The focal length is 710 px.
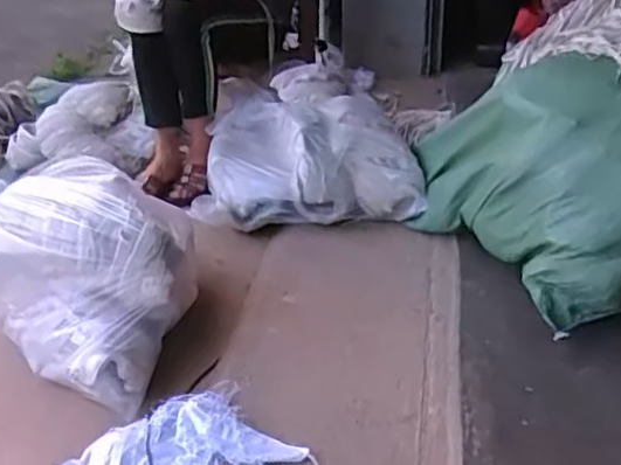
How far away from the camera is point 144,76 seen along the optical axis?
181.8 cm

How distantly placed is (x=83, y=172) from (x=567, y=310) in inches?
36.60

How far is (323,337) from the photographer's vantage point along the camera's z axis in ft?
4.357

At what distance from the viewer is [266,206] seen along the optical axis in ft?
5.442

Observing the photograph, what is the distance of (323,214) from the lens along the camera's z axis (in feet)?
5.274

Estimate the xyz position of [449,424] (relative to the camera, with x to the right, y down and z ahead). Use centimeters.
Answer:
(21.4, 29.6, 110.0)

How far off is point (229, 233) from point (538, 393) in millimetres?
809

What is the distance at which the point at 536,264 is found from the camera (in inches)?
48.91

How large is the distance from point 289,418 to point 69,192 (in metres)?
0.596

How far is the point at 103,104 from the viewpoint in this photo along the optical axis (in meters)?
2.130

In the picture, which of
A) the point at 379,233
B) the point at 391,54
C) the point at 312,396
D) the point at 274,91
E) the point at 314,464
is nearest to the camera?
the point at 314,464

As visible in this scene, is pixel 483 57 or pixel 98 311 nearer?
pixel 98 311

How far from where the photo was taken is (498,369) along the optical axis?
1189 millimetres

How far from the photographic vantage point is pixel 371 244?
159.2 cm

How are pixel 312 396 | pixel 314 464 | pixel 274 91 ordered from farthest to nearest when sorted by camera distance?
1. pixel 274 91
2. pixel 312 396
3. pixel 314 464

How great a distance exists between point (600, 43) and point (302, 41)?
1.058 meters

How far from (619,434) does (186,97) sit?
1.270 metres

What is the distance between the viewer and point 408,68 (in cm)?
251.8

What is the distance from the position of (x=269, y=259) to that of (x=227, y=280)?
4.48 inches

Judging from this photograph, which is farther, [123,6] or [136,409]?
[123,6]

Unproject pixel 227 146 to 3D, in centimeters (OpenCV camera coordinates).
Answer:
(-21.1, -21.8, 180.8)

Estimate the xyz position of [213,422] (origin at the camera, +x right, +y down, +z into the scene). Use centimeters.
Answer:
(-14.7, 28.7, 107.6)

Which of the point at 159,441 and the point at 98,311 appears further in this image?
the point at 98,311
